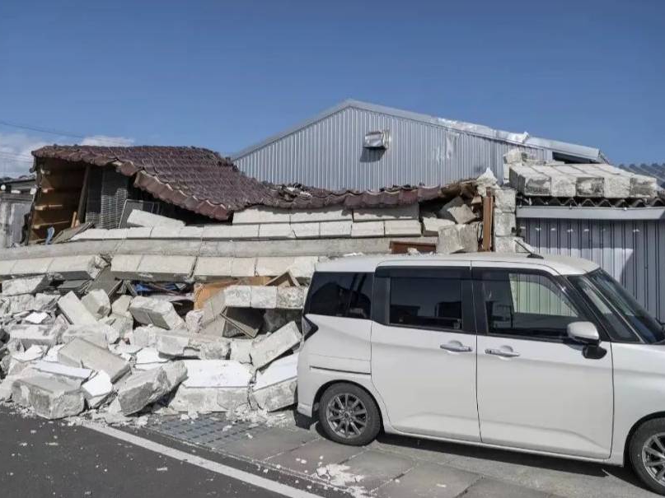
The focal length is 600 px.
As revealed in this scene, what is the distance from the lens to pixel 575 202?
9.07 metres

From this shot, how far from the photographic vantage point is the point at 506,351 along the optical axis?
5251 mm

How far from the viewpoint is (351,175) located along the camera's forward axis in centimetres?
1520

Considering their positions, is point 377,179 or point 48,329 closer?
point 48,329

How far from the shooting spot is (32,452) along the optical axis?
5899 millimetres

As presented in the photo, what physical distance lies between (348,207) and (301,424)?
4.77m

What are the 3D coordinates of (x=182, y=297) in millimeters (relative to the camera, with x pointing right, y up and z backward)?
(-2748, -891, -11082)

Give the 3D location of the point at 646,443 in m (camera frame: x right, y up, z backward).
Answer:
(2.50, -1.55, -4.78)

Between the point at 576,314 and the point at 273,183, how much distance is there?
12.0 meters

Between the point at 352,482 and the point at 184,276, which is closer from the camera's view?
the point at 352,482

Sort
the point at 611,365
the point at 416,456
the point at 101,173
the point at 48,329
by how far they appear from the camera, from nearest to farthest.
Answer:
1. the point at 611,365
2. the point at 416,456
3. the point at 48,329
4. the point at 101,173

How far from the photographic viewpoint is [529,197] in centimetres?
926

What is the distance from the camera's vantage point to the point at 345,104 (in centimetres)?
1531

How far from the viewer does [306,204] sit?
36.7 ft

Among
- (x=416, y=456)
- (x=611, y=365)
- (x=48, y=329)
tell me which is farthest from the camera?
(x=48, y=329)

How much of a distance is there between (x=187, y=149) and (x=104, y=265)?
5.32 metres

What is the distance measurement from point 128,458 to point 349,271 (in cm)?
281

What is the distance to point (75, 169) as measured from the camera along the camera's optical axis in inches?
588

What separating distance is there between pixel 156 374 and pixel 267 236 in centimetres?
449

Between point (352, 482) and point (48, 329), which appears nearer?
point (352, 482)

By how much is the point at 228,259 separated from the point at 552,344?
721cm

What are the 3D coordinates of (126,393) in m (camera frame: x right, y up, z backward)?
(-2.37, -1.66, -6.96)

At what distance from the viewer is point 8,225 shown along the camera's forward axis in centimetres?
1711
